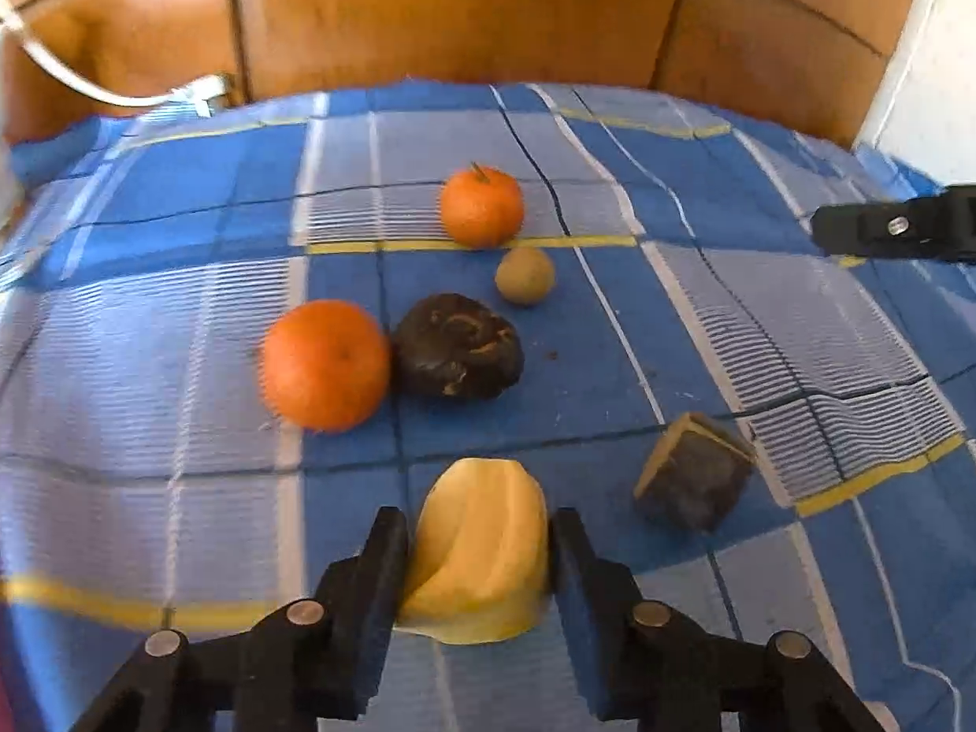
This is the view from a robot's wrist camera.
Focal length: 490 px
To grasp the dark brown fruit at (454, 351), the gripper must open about 0.042 meters.
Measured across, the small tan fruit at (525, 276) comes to 0.023 meters.
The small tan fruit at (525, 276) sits 0.191 meters from the camera.
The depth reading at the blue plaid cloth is 0.157 meters.
